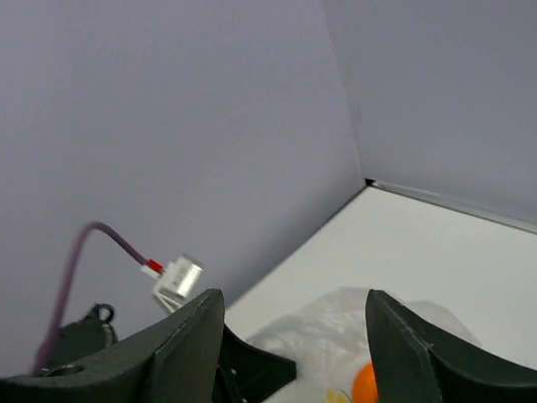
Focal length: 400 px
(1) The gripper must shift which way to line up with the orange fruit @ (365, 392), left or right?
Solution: right
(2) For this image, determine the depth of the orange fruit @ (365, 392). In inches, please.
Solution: 18.8 inches
